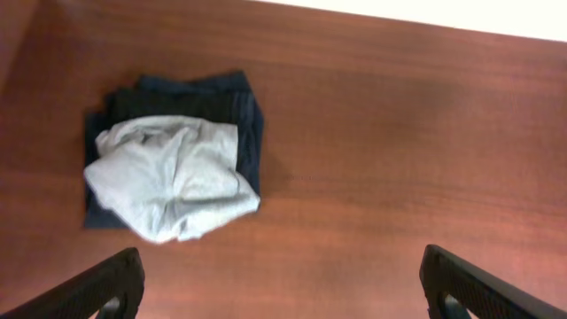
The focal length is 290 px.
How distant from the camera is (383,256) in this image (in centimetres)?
49.3

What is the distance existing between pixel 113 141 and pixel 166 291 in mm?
245

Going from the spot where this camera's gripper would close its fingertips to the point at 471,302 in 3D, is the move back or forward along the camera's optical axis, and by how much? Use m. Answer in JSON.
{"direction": "back", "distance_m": 0.024}

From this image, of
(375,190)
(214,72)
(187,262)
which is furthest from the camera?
(214,72)

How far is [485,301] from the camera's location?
66 mm

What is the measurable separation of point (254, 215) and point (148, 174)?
0.184m

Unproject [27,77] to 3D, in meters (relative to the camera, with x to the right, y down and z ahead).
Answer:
(-0.479, -0.153, 0.531)

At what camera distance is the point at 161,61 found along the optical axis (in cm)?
56.4

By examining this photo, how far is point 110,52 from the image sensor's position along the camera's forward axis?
560 mm

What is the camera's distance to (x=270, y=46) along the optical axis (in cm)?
59.3

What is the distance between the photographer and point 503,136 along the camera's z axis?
22.78 inches

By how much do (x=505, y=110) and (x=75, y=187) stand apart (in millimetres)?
838

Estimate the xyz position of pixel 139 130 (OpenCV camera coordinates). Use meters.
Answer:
(-0.210, -0.042, 0.414)

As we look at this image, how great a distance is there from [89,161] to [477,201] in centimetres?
70.1

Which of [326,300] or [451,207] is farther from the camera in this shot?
[451,207]

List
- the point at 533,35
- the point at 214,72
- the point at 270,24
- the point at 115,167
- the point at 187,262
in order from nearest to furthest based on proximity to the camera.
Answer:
the point at 115,167 < the point at 187,262 < the point at 214,72 < the point at 270,24 < the point at 533,35

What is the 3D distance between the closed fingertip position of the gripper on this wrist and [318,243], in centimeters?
41.4

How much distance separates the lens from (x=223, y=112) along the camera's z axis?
1.643 ft

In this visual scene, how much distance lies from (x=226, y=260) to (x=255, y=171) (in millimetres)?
154

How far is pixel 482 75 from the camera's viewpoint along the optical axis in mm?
616

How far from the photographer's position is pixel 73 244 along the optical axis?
1.501 ft

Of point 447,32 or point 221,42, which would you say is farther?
point 447,32

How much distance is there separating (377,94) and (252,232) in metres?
0.366

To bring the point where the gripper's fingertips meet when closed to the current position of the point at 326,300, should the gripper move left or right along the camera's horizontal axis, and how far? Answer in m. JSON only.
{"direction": "right", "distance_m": 0.069}

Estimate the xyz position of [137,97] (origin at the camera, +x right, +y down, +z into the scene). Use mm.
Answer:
(-235, -99, 457)

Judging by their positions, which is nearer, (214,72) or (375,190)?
(375,190)

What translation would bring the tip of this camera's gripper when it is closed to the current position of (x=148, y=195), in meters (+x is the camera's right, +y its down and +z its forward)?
(-0.194, 0.017, 0.314)
